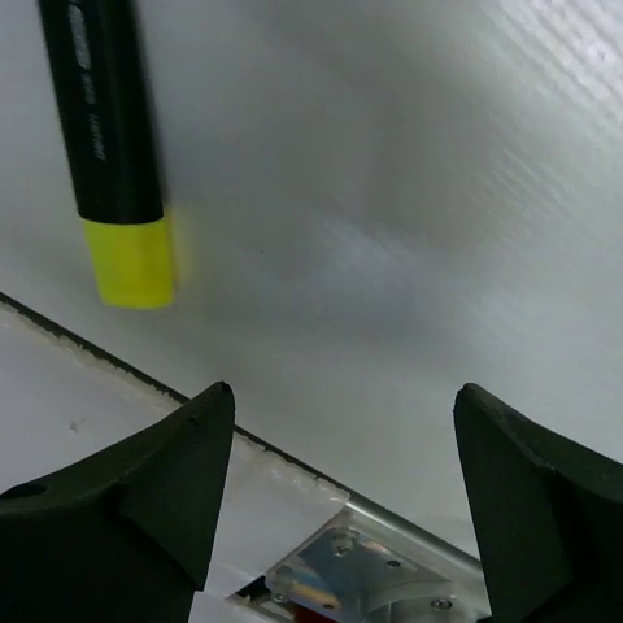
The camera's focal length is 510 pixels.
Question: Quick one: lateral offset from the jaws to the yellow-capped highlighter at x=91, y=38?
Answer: Best guess: 2.6 inches to the left.

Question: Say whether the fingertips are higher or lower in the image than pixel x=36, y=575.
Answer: In the image, the fingertips appear higher than pixel x=36, y=575.

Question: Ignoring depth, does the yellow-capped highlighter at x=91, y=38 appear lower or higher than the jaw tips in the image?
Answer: In the image, the yellow-capped highlighter at x=91, y=38 appears higher than the jaw tips.

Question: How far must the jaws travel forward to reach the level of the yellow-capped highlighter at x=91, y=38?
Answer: 2.4 inches forward.

